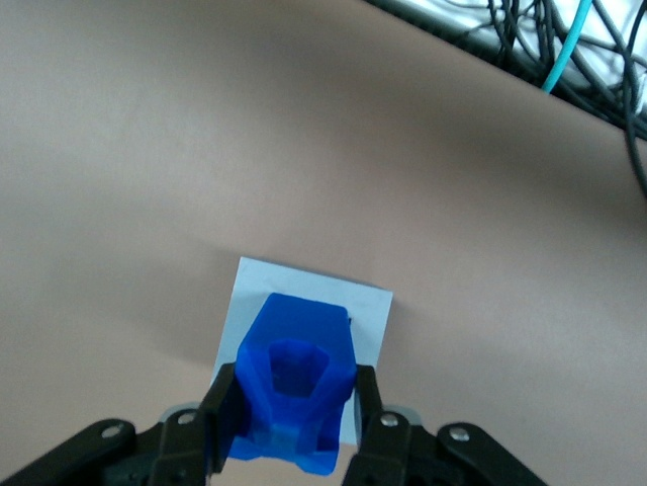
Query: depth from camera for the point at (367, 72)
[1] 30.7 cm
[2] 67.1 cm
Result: [1] 30.7 cm
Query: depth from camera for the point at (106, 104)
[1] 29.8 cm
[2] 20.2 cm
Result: [1] 29.8 cm
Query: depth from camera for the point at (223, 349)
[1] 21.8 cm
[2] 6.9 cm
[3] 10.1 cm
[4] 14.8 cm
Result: [1] 21.8 cm
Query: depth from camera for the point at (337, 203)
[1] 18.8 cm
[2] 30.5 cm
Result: [2] 30.5 cm
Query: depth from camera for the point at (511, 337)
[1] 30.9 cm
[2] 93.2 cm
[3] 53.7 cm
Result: [1] 30.9 cm
